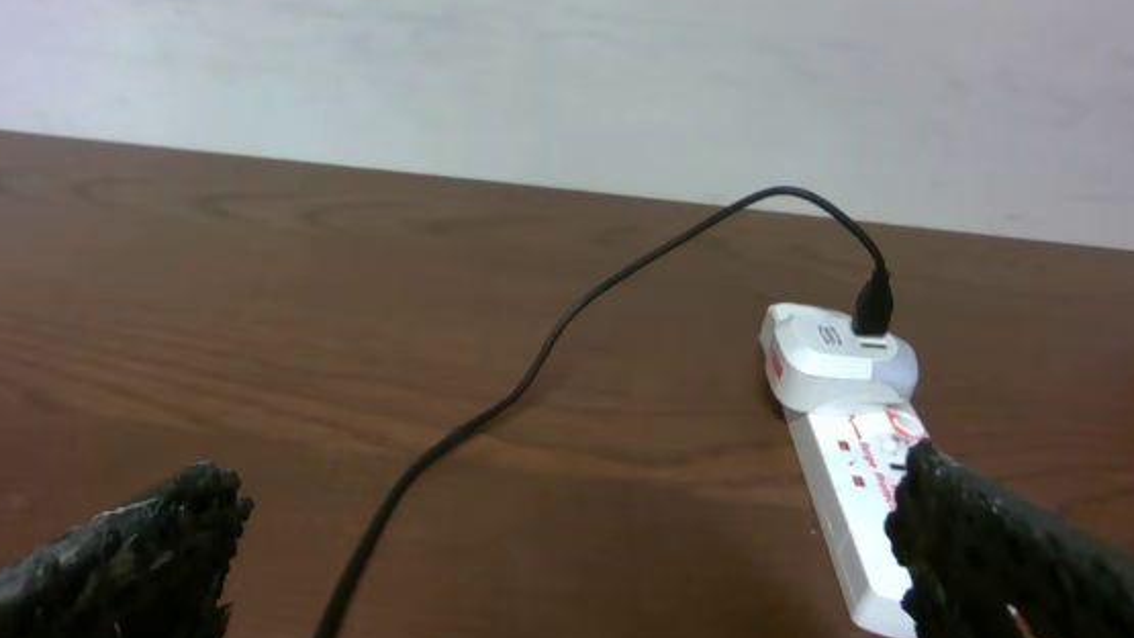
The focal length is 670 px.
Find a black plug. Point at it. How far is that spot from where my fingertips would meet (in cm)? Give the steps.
Where the fingertips would meet: at (547, 520), depth ≈ 9.5 cm
Black plug: at (871, 320), depth ≈ 33.5 cm
Forward = object depth - fingertip depth = 33.5 - 9.5 = 24.0 cm
Right of the fingertips ≈ 16.3 cm
Down from the fingertips ≈ -1.3 cm
Distance = √(forward² + right² + down²) = √(24.0² + 16.3² + (-1.3)²) = 29.0 cm
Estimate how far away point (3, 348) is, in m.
0.384
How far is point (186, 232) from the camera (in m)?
0.515
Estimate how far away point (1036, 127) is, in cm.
56.2
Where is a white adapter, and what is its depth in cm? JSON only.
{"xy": [844, 375], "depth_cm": 32.6}
